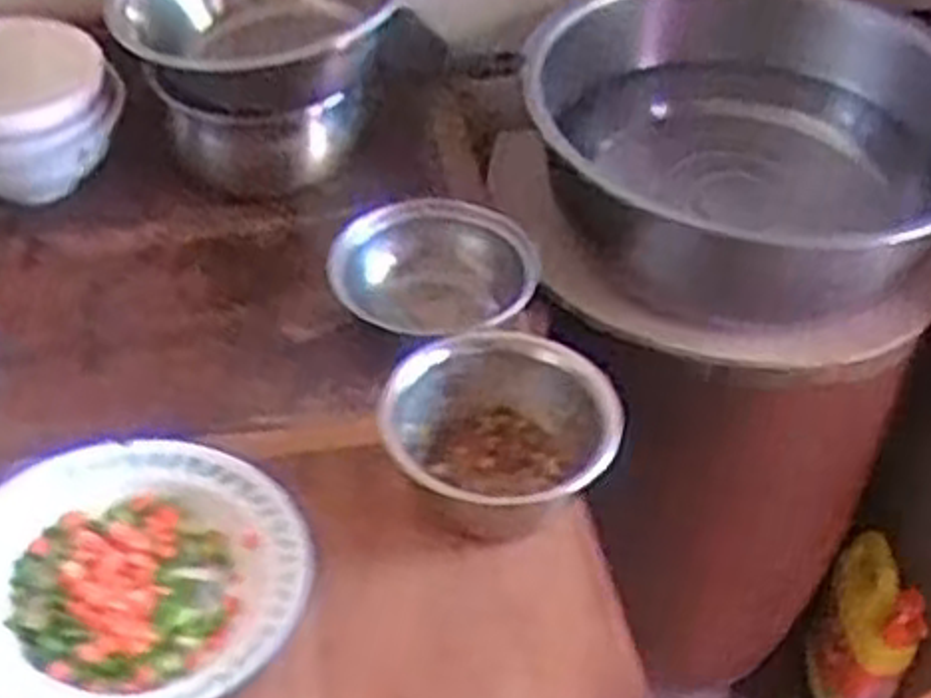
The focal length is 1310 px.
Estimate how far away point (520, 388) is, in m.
0.753
